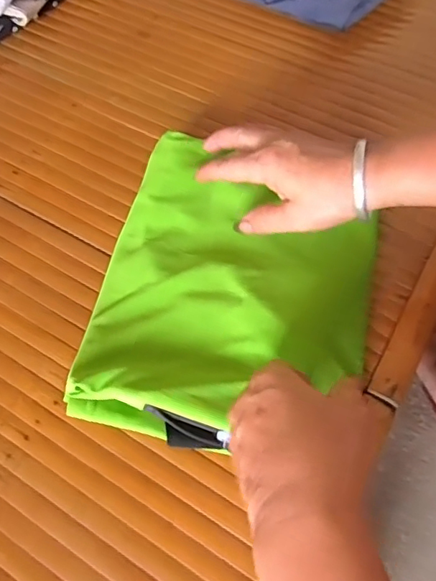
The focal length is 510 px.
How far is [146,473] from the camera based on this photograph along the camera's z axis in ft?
1.166

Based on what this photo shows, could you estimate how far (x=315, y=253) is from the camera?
415 millimetres

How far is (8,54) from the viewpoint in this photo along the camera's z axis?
55.6 cm

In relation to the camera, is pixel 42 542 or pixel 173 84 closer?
pixel 42 542

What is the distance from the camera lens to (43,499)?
34.3 centimetres

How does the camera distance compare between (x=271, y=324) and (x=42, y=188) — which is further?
(x=42, y=188)

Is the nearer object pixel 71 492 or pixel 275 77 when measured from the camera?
pixel 71 492

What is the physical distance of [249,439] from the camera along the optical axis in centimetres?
26.8

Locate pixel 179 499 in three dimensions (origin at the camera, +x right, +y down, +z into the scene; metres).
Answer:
(-0.028, 0.144, 0.350)

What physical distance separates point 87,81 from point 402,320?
39.3cm

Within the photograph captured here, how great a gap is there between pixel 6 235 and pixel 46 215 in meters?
0.040

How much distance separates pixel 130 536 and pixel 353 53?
52.6 centimetres

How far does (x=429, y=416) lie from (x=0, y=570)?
1.915 ft

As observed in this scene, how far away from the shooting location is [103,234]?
447 mm

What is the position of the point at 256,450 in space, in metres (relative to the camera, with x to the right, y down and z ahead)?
(0.018, 0.081, 0.260)

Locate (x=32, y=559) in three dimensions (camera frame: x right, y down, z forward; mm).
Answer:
(-124, 179, 326)

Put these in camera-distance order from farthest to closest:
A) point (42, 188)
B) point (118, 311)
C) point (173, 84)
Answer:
point (173, 84) > point (42, 188) > point (118, 311)

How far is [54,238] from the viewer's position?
442 millimetres

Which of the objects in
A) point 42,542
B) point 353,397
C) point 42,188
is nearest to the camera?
point 353,397

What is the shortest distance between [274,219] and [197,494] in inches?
7.96

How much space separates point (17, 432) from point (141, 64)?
1.320 ft

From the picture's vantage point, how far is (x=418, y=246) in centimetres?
46.0

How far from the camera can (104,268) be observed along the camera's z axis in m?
0.429
